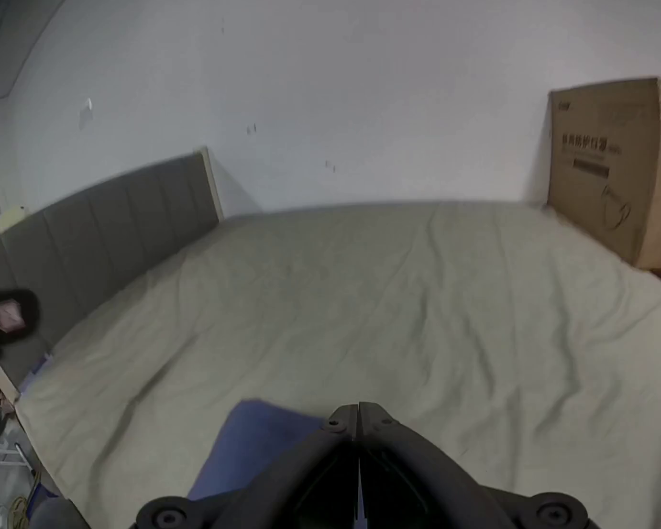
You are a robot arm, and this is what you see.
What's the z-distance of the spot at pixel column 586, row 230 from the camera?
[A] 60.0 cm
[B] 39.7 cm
A
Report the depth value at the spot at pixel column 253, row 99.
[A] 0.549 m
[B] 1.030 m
B
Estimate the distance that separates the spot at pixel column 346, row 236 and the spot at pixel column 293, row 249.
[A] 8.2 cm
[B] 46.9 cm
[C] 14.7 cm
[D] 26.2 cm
C
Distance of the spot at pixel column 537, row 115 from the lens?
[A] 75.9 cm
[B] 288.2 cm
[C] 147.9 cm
A
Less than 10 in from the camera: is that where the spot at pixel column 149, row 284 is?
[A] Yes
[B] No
B
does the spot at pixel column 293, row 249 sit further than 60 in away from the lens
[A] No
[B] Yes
A
